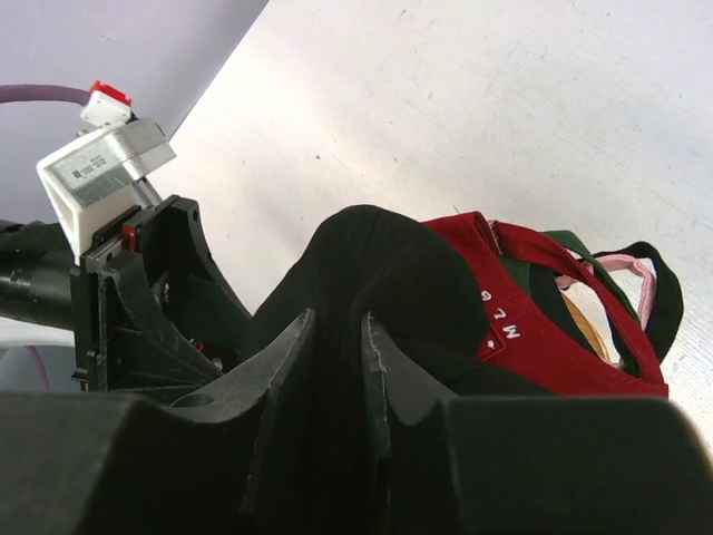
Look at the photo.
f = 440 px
1. Of the spot at column 149, row 272 and the spot at column 419, row 104, which one is farther from the camera?
spot at column 419, row 104
2. Of the spot at column 271, row 129 and the spot at column 99, row 186, which one is farther from the camera?
spot at column 271, row 129
3. Of the spot at column 175, row 493 and the spot at column 638, row 253, which one is farther from the camera?
spot at column 638, row 253
4. distance camera the spot at column 391, row 247
In inches, please. Round it.
7
